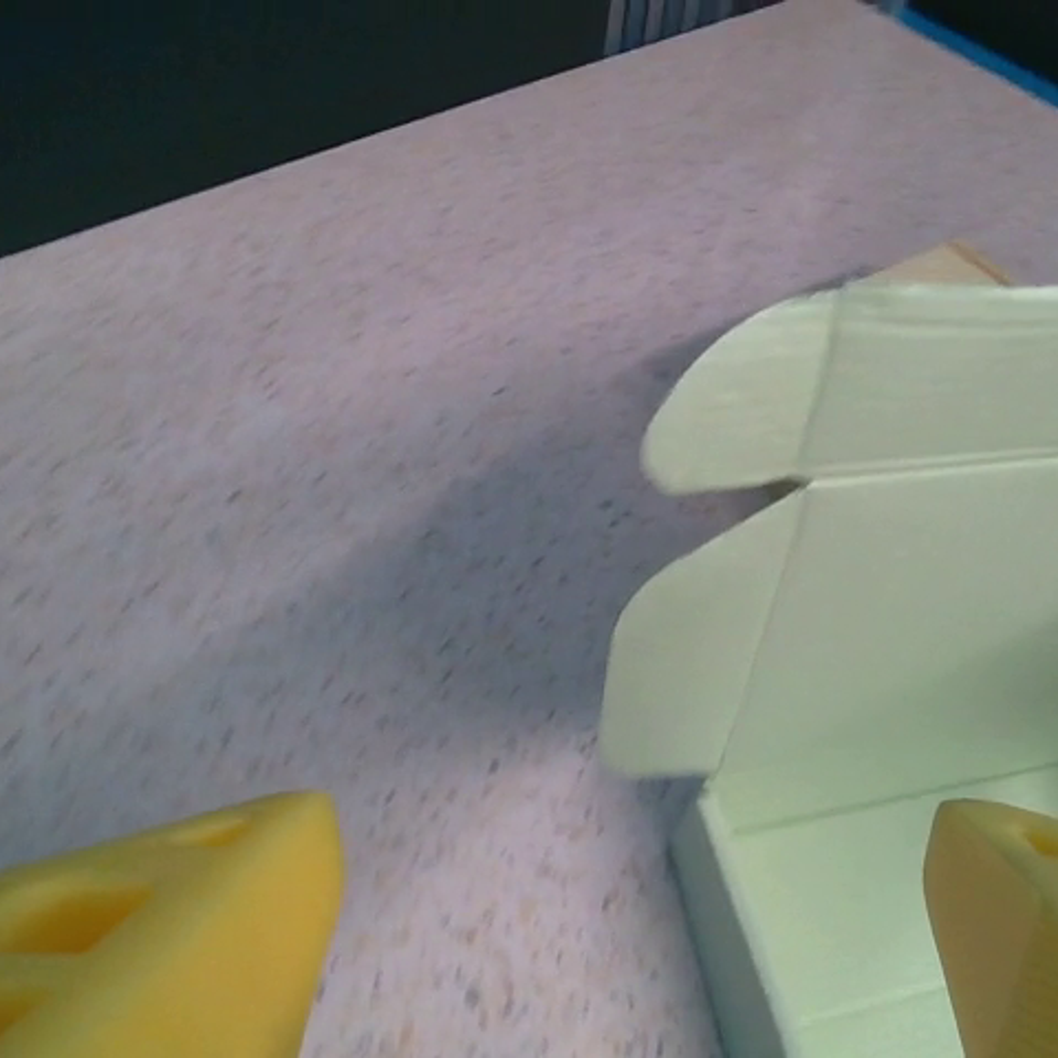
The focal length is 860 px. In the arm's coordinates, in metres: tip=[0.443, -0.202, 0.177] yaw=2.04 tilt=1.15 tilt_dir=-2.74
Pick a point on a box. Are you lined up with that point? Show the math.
Box: at (975, 640)
Going straight down, the gripper lands at: (534, 1050)
Gap right in the image ~ 0.099 m
Gap up in the image ~ 0.082 m
Image right, in the arm's axes = (cos(yaw), sin(yaw)) = (cos(2.04), sin(2.04)) = (-0.452, 0.892)
Image up, in the arm's axes = (-sin(yaw), cos(yaw)) = (-0.892, -0.452)
Move = gap right * image right + gap up * image up = 0.099 * (-0.452, 0.892) + 0.082 * (-0.892, -0.452) = (-0.118, 0.051) m
Target = tip + move = (0.443, -0.202) + (-0.118, 0.051) = (0.325, -0.151) m
Distance to move = sqrt((-0.118)**2 + 0.051**2) = 0.129 m
Lined up (within 0.02 m)? 0.129 >= 0.02, so no
